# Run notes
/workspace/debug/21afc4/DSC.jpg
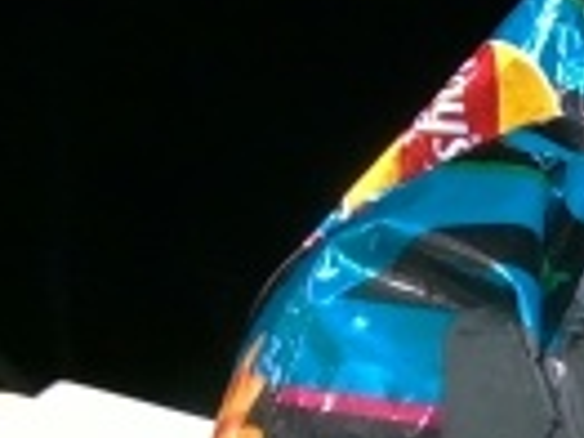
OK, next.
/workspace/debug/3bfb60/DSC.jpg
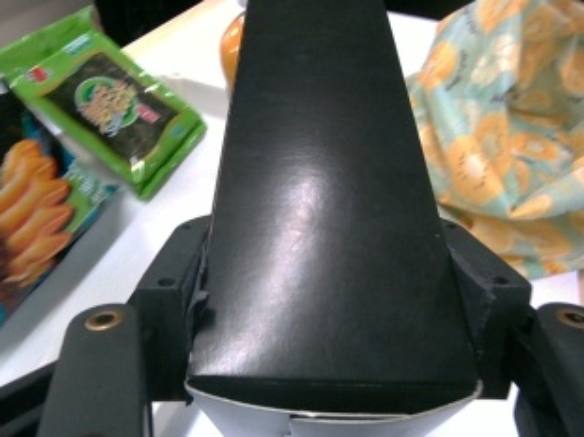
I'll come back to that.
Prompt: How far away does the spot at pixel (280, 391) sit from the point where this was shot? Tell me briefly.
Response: The camera is 7 cm from the spot at pixel (280, 391).

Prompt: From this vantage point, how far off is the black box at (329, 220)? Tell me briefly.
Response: Close to 9 cm.

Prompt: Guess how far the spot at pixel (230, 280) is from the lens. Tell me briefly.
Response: The camera is 8 cm from the spot at pixel (230, 280).

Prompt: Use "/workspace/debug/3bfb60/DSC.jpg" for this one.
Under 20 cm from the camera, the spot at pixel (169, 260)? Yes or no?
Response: Yes.

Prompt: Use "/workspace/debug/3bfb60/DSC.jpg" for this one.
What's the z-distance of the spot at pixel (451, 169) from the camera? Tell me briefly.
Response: 29 cm.

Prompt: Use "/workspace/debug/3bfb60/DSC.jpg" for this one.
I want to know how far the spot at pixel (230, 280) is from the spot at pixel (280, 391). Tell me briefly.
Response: ~2 cm

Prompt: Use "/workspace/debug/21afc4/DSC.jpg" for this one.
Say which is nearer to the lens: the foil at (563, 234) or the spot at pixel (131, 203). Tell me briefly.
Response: Closer: the foil at (563, 234)

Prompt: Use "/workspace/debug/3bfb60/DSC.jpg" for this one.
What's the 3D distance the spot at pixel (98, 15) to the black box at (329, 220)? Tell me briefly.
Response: That's roughly 156 cm.

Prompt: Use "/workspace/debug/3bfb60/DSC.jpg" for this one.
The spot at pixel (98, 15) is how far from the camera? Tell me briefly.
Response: Depth: 134 cm.

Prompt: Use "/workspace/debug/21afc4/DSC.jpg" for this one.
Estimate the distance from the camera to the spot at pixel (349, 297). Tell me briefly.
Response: About 13 cm.

